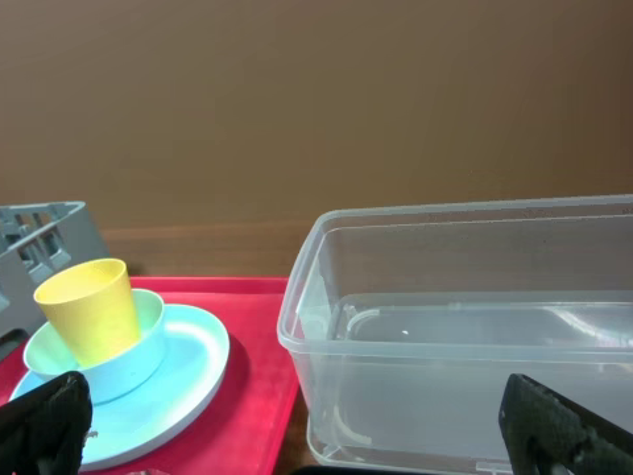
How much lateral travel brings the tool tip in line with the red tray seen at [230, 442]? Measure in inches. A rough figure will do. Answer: left 2
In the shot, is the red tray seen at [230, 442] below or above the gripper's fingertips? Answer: below
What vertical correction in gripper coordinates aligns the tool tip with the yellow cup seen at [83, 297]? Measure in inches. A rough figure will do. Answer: down 4
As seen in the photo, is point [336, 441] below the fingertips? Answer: yes
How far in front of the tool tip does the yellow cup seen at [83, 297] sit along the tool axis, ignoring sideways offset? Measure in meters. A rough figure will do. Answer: 0.21
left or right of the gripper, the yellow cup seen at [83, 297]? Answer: left
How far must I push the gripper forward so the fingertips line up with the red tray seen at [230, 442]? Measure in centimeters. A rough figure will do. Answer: 14
